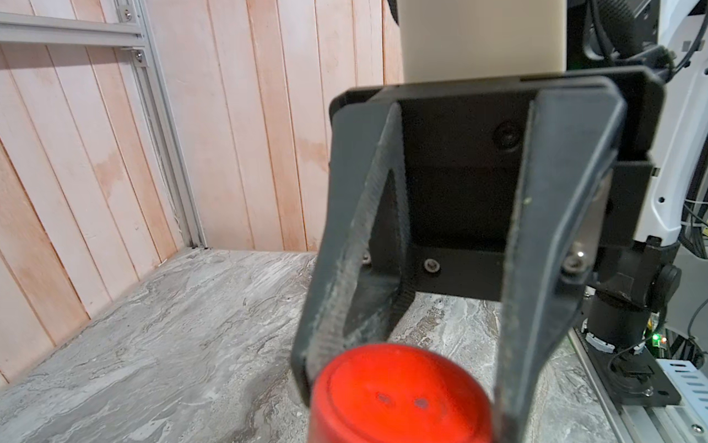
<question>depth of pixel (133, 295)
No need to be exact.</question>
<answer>63 centimeters</answer>
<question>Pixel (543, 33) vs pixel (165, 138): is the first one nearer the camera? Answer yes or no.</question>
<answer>Yes</answer>
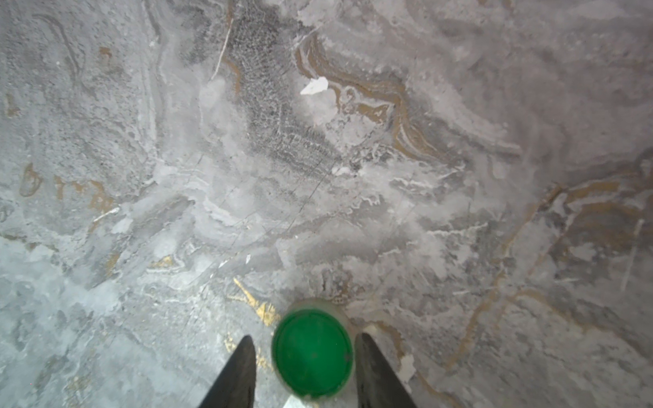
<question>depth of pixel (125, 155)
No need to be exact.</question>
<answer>13 centimeters</answer>
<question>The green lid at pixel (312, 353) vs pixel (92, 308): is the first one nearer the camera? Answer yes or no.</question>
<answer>Yes</answer>
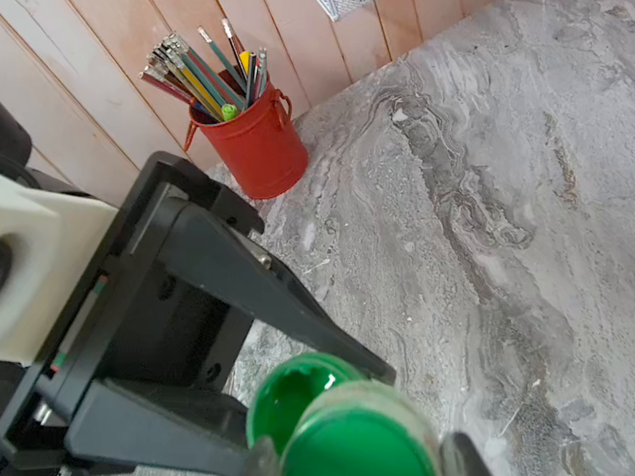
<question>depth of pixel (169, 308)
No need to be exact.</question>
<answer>17 centimeters</answer>
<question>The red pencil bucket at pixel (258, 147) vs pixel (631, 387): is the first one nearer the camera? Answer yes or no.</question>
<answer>No</answer>
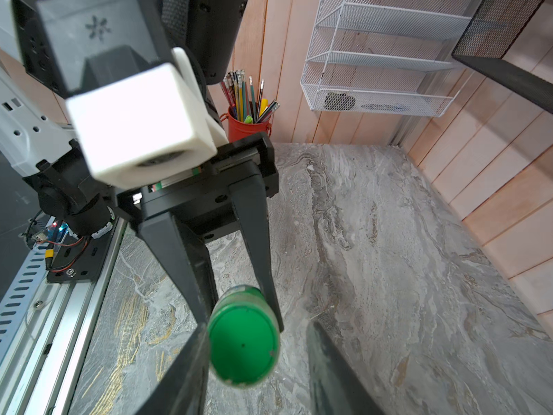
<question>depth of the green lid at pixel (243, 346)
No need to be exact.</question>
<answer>9 centimeters</answer>
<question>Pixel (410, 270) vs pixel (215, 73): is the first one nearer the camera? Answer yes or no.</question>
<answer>No</answer>
